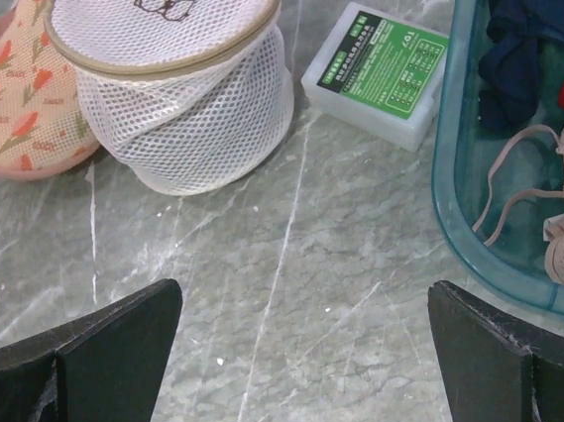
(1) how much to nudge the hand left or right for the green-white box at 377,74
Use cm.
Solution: right 4.9
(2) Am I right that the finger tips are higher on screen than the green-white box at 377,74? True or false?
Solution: false
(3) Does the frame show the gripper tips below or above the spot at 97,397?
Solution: above
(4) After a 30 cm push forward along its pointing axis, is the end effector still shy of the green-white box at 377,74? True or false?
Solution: false
